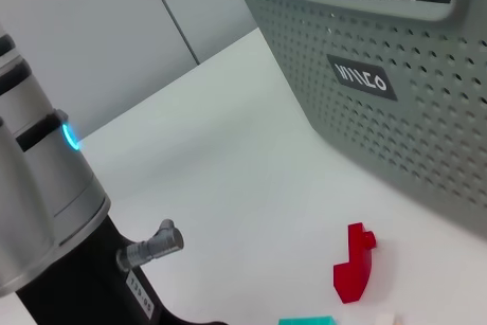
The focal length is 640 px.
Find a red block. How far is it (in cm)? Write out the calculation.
Pixel: (350, 275)
Endpoints: (342, 300), (365, 230)
Span in pixels = √((365 − 342)² + (300 − 230)²) = 74 px
Physical span ≈ 4.5 cm
Distance = focal length × physical span ÷ span in pixels = 640 × 4.5 ÷ 74 = 38.9 cm
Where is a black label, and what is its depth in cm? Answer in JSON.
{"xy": [364, 77], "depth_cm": 35.1}
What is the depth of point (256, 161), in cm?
53.5
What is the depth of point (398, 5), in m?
0.28
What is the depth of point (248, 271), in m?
0.43
